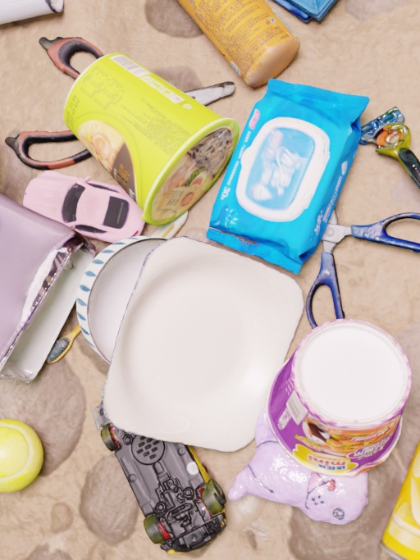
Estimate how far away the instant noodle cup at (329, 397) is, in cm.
58.2
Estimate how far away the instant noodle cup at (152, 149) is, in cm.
64.4
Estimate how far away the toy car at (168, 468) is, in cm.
65.2
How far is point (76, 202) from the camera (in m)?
0.676
